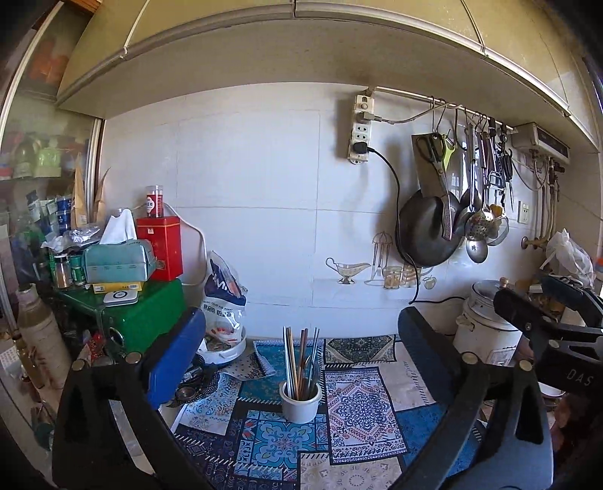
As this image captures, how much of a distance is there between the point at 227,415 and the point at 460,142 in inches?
40.35

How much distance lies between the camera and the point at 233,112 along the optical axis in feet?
1.95

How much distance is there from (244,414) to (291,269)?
42.8 centimetres

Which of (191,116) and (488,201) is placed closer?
(488,201)

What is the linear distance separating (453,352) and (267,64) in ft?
2.13

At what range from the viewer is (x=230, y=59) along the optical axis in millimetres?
415

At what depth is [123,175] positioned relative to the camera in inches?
25.15

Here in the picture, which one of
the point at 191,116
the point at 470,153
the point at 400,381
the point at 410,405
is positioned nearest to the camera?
the point at 410,405

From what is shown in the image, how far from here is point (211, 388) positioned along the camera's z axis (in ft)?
1.52

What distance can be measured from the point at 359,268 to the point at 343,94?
1.707 feet

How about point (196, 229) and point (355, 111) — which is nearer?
point (355, 111)

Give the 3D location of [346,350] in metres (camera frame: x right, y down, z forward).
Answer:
(0.147, 0.357, 0.699)

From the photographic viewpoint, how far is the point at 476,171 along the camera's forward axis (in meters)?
0.51

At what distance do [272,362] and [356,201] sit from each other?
55.0cm

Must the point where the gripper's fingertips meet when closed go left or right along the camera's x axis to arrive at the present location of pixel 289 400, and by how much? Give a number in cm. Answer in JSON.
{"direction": "left", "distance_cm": 2.7}

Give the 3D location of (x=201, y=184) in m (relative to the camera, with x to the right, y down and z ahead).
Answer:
(-0.306, -0.176, 0.639)

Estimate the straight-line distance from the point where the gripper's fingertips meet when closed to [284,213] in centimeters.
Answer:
53.1

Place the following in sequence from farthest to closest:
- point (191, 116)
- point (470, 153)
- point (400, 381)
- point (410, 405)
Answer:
1. point (191, 116)
2. point (400, 381)
3. point (470, 153)
4. point (410, 405)

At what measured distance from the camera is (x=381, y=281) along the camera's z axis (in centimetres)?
67.2

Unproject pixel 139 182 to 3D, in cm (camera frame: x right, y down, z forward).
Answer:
(-56.6, -21.1, 64.2)

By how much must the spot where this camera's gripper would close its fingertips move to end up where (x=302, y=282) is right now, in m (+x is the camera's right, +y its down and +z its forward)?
(0.001, 0.084, 0.552)

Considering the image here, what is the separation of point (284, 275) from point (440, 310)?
550 mm

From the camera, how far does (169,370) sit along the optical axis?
7.3 cm

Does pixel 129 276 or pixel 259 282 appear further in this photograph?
pixel 259 282

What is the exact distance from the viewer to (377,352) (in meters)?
0.69

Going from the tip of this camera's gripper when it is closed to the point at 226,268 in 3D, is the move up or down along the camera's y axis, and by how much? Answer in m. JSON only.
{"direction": "down", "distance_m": 0.033}

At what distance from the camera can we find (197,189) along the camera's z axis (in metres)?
0.64
